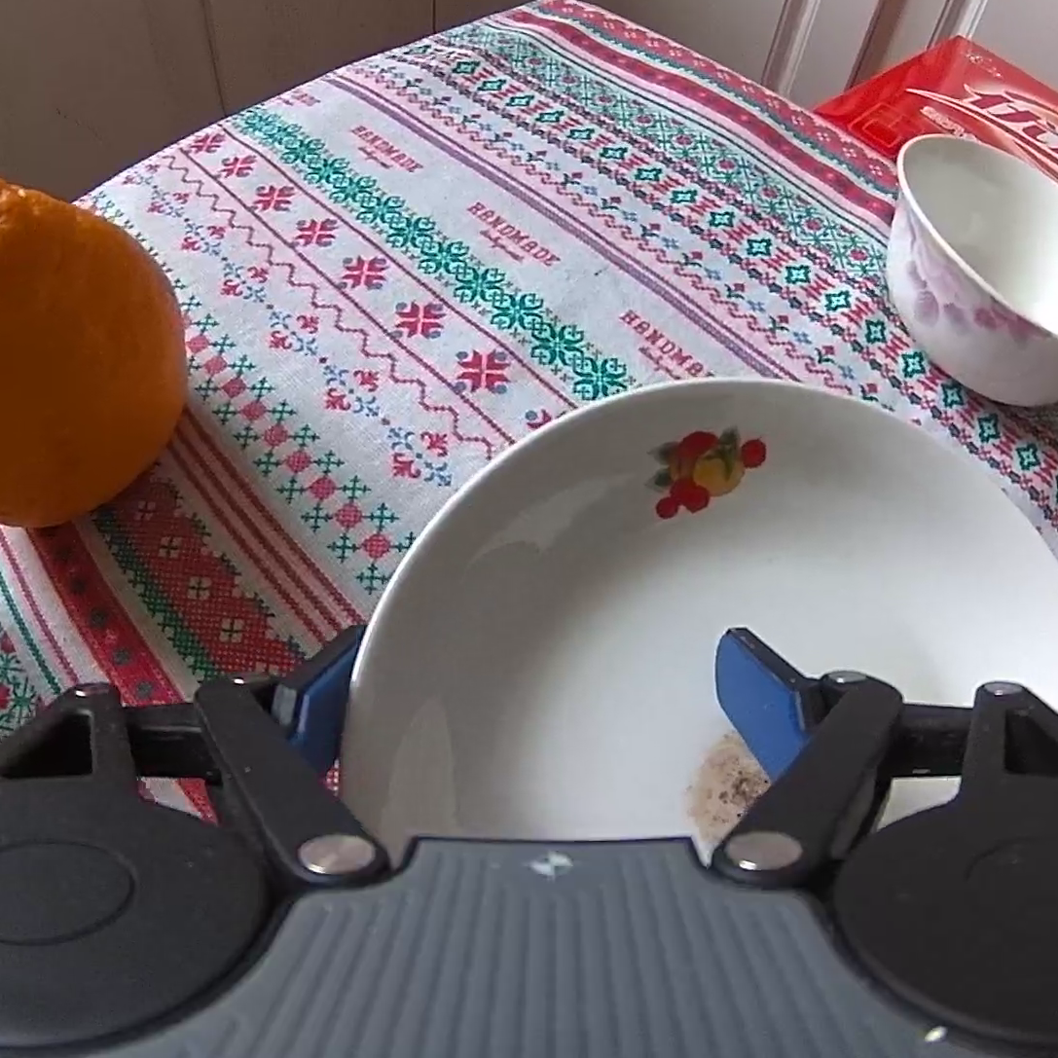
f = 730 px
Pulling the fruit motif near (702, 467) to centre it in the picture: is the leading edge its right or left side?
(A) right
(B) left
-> B
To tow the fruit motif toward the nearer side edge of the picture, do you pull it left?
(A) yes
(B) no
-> B
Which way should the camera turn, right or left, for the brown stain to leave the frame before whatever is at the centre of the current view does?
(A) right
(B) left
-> B
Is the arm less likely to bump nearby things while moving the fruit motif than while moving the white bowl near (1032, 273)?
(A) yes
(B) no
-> A
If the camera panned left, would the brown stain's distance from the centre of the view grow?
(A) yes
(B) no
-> A
